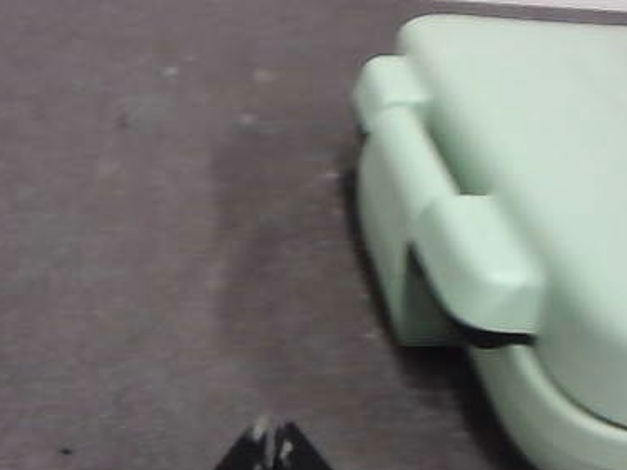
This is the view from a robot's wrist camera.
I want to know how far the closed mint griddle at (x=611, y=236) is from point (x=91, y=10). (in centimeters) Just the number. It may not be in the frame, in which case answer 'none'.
47.4

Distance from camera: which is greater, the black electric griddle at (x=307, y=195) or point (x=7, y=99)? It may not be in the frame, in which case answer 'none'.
none

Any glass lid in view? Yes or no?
no

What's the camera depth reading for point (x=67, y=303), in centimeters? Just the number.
30.8

